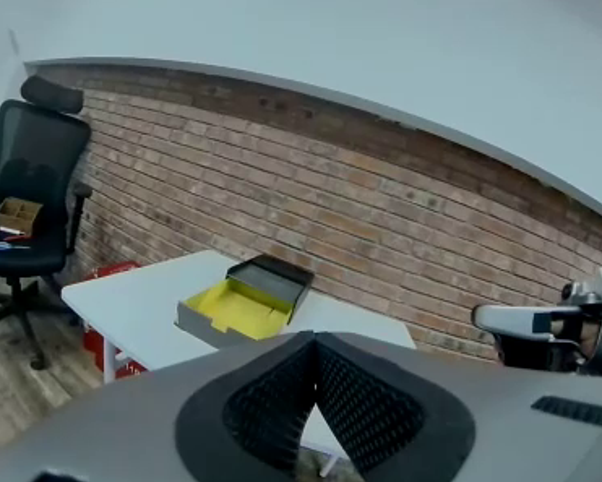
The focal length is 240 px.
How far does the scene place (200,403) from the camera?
0.183 feet

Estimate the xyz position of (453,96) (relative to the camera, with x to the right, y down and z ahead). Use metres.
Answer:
(0.481, -0.447, 0.611)

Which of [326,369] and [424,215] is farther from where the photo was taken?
[424,215]

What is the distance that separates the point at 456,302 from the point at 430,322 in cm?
12.0

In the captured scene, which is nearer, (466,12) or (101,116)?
(466,12)

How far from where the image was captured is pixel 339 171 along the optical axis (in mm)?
838

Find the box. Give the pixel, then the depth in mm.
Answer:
[232,309], 584 mm

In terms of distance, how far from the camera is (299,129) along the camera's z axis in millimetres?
847

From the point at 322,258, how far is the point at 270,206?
0.270 metres

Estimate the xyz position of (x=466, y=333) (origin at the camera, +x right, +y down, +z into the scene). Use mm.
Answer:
(625, 368, 808)

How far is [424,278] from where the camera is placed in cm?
82.1

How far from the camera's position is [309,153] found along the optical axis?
2.792 ft

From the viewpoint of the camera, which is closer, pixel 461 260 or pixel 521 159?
pixel 521 159

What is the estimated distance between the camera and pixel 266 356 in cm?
8.6

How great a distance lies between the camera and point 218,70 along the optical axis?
2.544ft

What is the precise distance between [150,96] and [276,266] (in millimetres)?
1014

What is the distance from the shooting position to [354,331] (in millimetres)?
680

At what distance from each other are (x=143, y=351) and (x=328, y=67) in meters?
0.879
